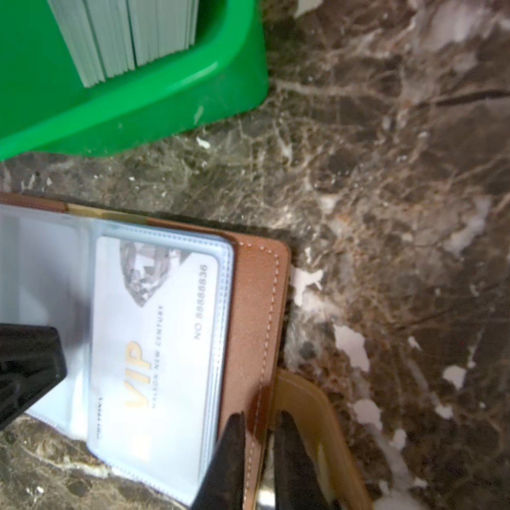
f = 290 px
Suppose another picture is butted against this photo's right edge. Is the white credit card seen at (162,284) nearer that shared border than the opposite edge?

no

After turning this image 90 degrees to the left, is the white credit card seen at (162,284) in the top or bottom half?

bottom

